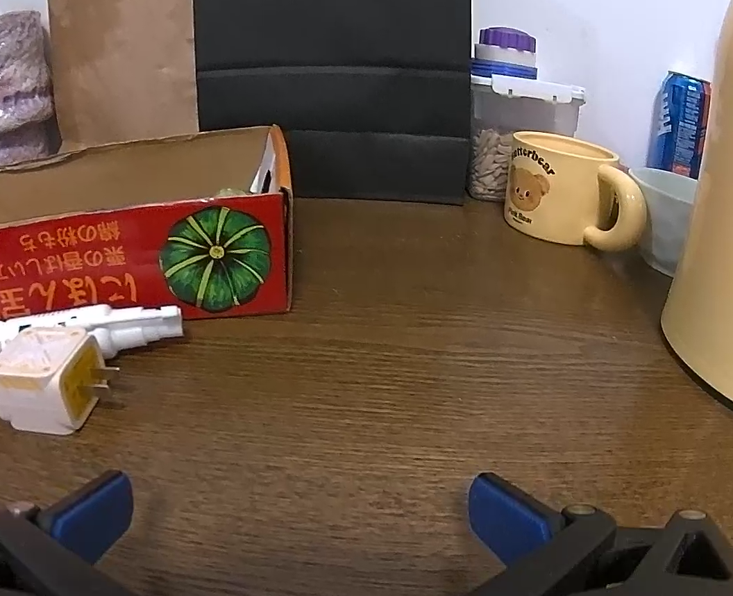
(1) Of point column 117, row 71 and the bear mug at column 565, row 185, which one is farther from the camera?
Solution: Probably point column 117, row 71.
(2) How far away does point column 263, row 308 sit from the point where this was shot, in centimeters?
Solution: Maybe 28.2 centimetres.
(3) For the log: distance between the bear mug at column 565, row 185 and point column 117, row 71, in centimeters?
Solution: Around 46.3 centimetres.
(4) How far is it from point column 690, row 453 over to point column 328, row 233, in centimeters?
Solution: It's about 29.8 centimetres.
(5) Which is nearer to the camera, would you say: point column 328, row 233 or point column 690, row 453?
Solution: Looks like point column 690, row 453.
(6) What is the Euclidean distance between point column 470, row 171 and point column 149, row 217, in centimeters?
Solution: It comes to 33.2 centimetres.
